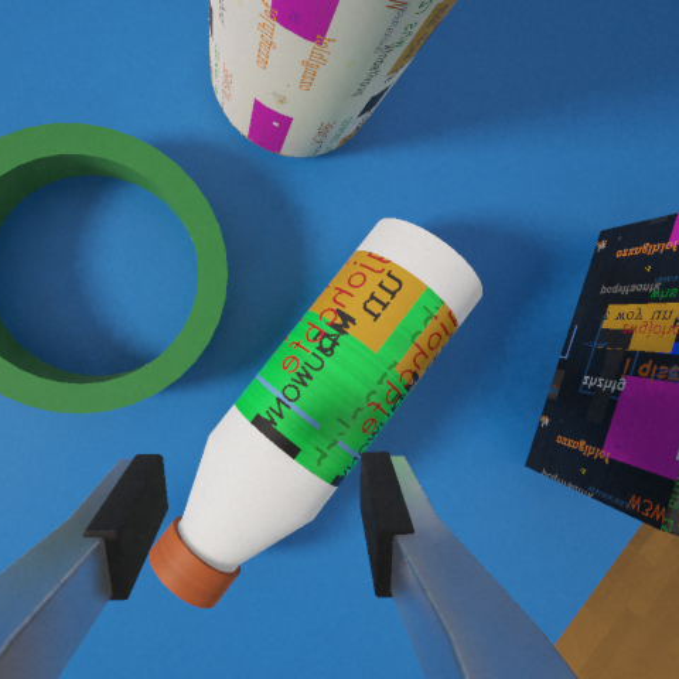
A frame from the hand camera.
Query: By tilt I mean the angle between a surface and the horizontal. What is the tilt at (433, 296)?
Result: 6 deg
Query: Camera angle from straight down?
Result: 15 deg
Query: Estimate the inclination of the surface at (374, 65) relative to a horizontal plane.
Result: 90 deg
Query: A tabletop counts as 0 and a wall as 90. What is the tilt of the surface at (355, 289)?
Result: 50 deg
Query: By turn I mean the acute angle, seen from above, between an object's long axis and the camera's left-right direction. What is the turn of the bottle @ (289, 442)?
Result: 51 deg
